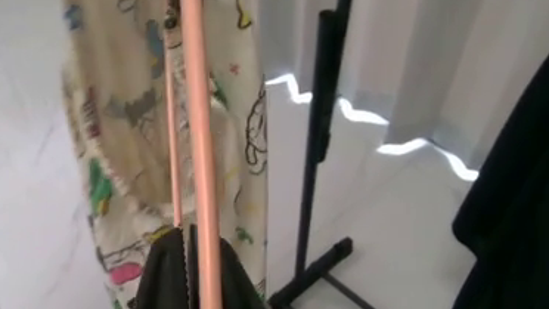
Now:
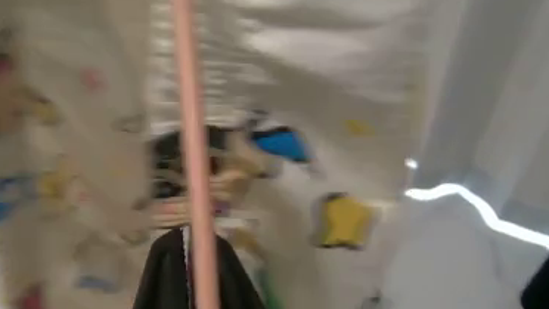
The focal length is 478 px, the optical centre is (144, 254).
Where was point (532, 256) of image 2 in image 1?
hidden
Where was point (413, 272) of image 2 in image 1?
[383, 223]
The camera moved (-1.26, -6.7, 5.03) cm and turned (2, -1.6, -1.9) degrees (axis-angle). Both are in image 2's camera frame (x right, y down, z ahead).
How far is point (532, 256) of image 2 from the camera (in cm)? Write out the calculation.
In image 1: hidden, so can't triangulate
Estimated depth ≈ 121.4 cm
